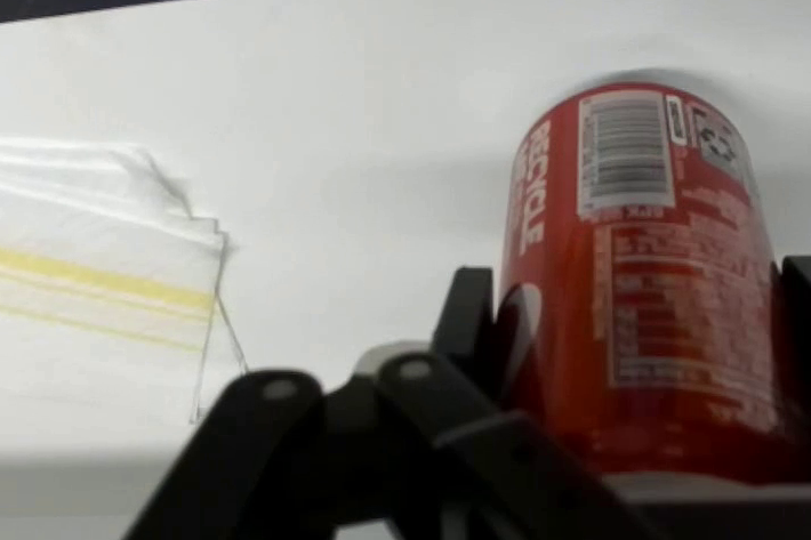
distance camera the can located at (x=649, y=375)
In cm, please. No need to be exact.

12 centimetres

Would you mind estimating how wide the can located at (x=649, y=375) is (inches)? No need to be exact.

2 inches

